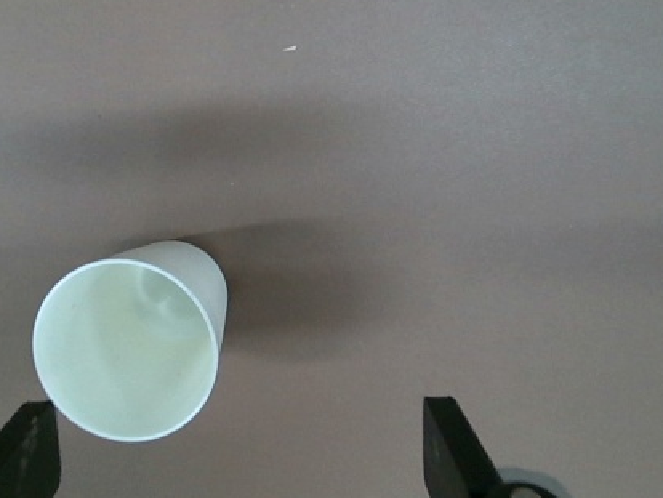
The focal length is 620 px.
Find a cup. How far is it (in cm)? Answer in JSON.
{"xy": [125, 349], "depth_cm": 29.5}
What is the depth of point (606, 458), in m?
0.32
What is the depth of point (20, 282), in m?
0.34
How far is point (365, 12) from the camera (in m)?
0.30
